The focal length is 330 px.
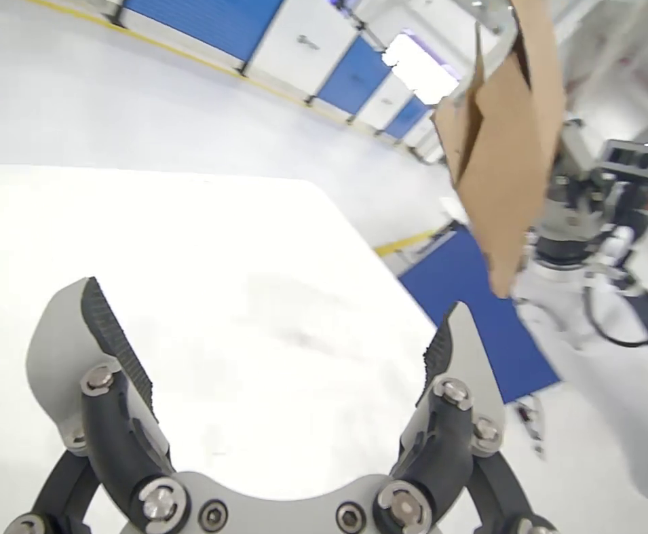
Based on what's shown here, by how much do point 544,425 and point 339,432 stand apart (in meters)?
3.51

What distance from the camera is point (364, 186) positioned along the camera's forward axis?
389.9cm

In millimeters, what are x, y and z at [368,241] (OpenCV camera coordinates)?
(374, -212, 2893)

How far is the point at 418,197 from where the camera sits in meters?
5.34

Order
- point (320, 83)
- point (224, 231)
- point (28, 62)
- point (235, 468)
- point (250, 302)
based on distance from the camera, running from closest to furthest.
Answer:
point (235, 468)
point (250, 302)
point (224, 231)
point (28, 62)
point (320, 83)

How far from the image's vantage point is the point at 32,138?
117.9cm

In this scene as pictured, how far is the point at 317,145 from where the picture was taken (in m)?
3.76

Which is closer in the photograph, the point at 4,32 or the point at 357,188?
the point at 4,32

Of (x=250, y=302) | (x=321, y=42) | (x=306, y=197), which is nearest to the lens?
(x=250, y=302)

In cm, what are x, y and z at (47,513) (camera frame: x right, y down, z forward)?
(-6.3, 5.6, 5.9)

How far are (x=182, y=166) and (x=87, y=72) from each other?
0.80 meters

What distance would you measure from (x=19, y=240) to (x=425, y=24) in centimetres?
722.3

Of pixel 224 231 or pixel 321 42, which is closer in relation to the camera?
pixel 224 231

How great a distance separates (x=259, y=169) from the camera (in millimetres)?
2408

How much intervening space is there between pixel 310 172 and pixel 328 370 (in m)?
2.83

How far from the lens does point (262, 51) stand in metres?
3.64

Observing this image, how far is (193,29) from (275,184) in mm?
3265

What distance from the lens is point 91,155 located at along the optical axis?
136.0cm

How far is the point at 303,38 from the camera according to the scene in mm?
3862

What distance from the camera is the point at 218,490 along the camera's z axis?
5.6 centimetres

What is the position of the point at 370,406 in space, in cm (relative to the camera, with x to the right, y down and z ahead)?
(6.3, 18.7, 43.5)

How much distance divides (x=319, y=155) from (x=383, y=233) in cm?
108.8

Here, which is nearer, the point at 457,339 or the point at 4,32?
the point at 457,339
